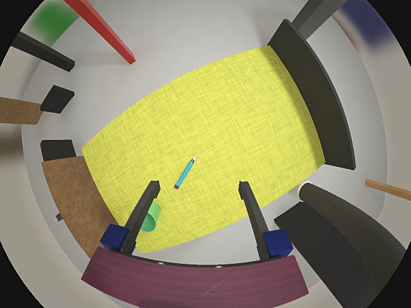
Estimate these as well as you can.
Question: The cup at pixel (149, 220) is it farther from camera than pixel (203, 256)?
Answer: No.

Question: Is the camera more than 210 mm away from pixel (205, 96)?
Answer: Yes.

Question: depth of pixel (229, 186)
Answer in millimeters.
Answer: 460 mm.

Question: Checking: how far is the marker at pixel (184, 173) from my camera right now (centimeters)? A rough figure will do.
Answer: 44 cm.

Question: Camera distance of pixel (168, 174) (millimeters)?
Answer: 457 mm.

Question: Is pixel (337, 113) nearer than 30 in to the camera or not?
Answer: Yes.

